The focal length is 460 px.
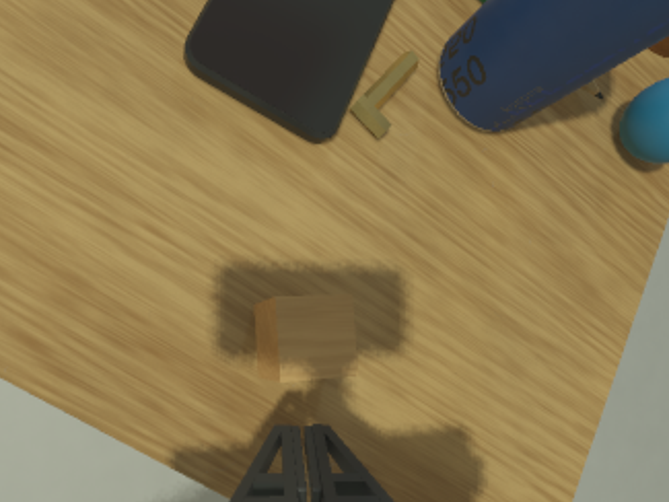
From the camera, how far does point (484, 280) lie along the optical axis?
0.224 m

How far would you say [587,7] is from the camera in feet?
0.564

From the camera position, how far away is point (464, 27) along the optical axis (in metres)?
0.222

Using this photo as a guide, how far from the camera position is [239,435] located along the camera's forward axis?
16.3cm

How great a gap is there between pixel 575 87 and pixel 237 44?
5.35 inches

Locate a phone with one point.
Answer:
[305, 7]

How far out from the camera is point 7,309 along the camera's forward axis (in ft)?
0.458

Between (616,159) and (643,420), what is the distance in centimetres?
139.8

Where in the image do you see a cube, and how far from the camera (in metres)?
(305,338), 0.152 metres

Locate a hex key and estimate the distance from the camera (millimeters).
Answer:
[383,93], 211 millimeters

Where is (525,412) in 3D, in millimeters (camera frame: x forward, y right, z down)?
(219, 86, 75)

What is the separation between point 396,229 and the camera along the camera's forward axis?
0.210 metres

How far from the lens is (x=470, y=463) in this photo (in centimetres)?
20.2

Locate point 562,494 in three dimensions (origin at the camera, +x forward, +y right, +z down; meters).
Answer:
(0.218, 0.104, 0.114)

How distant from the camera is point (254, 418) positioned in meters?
0.167
